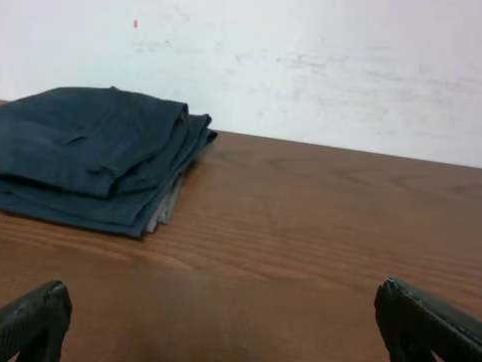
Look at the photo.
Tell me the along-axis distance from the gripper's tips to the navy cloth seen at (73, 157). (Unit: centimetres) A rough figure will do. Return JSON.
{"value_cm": 26}

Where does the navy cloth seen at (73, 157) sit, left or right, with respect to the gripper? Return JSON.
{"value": "left"}

